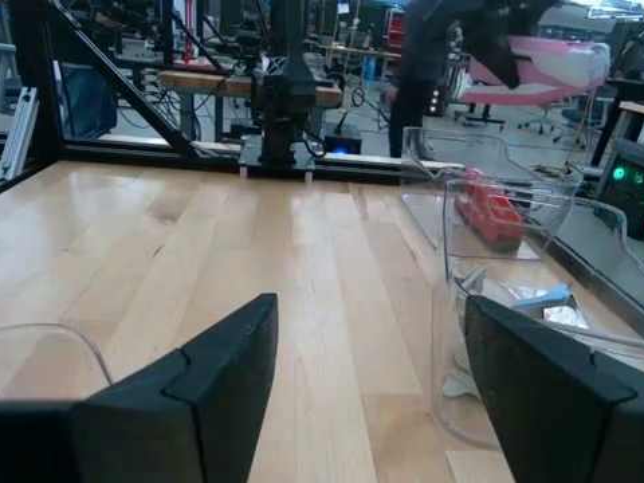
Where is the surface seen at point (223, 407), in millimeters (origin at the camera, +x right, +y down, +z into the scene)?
(-15, 26, 68)

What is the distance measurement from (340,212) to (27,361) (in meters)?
0.406

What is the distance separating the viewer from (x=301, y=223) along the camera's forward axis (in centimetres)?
57.0

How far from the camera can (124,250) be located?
46.2 cm

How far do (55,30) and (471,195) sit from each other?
620 millimetres

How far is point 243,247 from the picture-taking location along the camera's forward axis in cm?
49.5

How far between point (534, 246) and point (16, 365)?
533 millimetres

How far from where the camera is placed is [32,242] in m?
0.458

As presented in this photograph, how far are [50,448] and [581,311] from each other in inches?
19.38

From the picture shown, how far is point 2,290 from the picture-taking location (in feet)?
1.239

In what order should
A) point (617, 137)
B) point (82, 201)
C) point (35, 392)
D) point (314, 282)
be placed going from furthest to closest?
point (617, 137), point (82, 201), point (314, 282), point (35, 392)

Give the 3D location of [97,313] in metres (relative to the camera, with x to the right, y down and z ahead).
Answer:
(-0.185, 0.059, 0.363)

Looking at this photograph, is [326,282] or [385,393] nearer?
[385,393]

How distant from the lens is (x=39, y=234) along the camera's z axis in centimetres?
47.4

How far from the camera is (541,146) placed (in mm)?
4350

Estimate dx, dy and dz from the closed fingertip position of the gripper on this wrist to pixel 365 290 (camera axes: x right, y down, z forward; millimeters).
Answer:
(30, 31, 327)

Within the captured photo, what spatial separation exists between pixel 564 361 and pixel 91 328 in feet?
1.170

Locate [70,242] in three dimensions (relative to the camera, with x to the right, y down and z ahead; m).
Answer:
(-0.266, 0.001, 0.466)

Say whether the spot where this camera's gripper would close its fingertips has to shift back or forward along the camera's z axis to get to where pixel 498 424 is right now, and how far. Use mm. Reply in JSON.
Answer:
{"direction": "back", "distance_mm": 22}

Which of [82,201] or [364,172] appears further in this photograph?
[364,172]

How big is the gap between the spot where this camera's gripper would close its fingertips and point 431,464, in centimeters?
19.9

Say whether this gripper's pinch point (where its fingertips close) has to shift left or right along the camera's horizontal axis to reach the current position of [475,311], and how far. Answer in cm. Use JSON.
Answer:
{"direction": "right", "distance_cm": 2.1}

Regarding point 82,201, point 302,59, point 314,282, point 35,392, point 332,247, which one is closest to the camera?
point 35,392

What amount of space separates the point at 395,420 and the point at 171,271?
26.0cm

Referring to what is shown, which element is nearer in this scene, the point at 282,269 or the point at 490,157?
the point at 282,269

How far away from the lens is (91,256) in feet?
1.450

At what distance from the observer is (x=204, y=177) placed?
0.695 m
